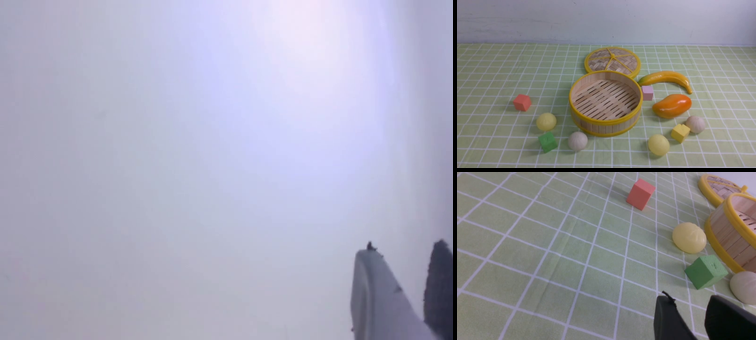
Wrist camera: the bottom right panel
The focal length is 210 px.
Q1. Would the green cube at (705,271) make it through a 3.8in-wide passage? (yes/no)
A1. Yes

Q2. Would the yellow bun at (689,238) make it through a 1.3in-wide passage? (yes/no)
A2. No

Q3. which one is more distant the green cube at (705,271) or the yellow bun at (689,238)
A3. The yellow bun, I'd say.

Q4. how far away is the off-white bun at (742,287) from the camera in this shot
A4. It's roughly 30.7cm from the lens.

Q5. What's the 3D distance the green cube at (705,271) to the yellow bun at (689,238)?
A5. Around 6.8cm, point to point.

